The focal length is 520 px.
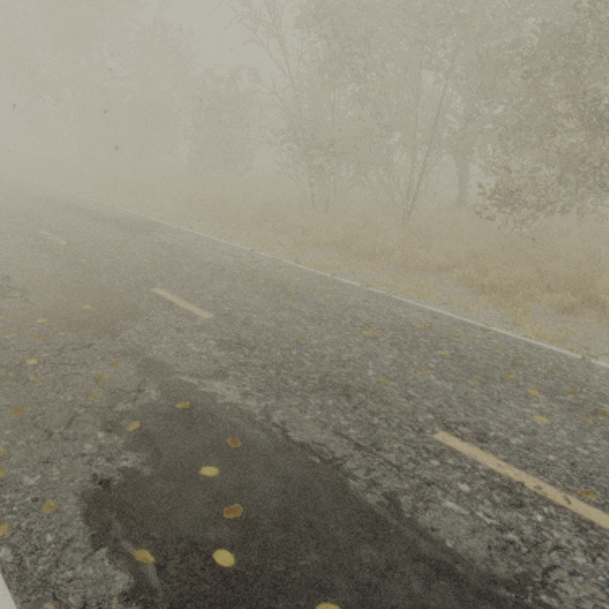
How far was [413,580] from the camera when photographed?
368 centimetres

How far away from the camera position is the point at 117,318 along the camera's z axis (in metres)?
7.05

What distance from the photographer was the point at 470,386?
6.31 m

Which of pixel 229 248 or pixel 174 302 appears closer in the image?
pixel 174 302

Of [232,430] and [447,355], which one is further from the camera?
[447,355]

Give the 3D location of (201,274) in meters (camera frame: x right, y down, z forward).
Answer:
(-1.91, -0.59, 9.36)

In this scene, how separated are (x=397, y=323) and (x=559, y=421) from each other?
8.79 feet

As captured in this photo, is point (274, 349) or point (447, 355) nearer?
point (274, 349)

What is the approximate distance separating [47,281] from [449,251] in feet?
29.5

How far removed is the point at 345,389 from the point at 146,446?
7.27 feet

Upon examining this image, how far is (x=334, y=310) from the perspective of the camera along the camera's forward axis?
8.32 metres

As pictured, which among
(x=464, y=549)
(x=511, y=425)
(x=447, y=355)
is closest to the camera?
(x=464, y=549)

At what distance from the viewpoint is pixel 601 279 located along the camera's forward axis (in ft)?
36.4

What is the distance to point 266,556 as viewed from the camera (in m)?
3.71

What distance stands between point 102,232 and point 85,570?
9.69m

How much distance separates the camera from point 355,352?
6829 mm

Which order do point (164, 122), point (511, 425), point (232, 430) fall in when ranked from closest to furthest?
point (232, 430) < point (511, 425) < point (164, 122)

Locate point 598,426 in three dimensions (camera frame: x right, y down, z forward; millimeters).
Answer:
(2875, 1141, 5799)

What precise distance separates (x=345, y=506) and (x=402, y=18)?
626 inches

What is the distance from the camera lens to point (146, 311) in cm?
737

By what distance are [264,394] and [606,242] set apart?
42.6 ft

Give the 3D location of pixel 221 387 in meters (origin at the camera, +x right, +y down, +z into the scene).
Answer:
(-0.90, 0.84, 5.60)

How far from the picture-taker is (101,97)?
89.7ft
